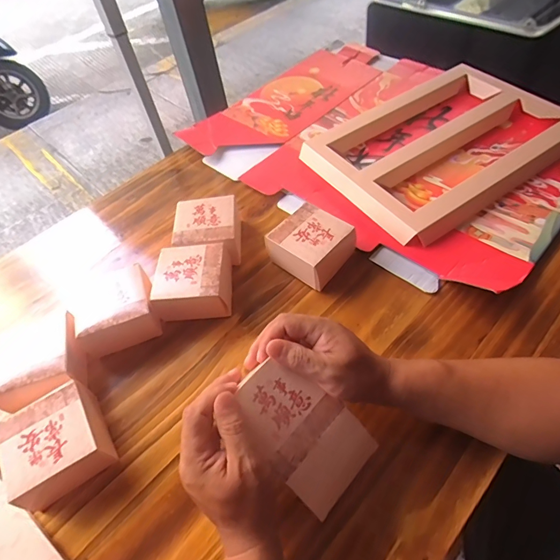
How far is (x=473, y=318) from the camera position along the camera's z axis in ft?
1.578

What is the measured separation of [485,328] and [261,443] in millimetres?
306

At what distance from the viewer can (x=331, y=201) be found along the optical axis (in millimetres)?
630

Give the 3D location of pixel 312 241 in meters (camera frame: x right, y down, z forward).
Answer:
(0.043, -0.051, 0.520)

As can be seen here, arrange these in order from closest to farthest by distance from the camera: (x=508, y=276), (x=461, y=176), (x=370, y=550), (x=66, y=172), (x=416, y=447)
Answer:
(x=370, y=550), (x=416, y=447), (x=508, y=276), (x=461, y=176), (x=66, y=172)

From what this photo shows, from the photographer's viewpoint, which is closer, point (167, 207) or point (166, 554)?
point (166, 554)

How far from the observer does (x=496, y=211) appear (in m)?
0.574

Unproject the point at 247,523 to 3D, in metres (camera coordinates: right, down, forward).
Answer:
(-0.024, 0.185, 0.303)

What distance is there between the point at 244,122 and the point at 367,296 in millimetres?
458

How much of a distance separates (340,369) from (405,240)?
270mm

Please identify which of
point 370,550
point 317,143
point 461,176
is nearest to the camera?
point 370,550

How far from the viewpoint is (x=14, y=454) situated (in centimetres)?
39.9

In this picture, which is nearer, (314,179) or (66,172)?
(314,179)

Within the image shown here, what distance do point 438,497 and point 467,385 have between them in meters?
0.114

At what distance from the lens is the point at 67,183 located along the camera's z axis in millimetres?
2111

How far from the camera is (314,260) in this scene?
50.0 centimetres

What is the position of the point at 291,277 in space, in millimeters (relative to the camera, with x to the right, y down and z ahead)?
(16, -3, 556)

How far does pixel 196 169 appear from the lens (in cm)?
72.6

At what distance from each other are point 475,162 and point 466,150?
28 mm

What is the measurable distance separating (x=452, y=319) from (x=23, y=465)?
486 millimetres

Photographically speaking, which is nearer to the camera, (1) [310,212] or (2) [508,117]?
(1) [310,212]

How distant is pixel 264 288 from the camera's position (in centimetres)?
55.2

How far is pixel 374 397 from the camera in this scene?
1.197ft
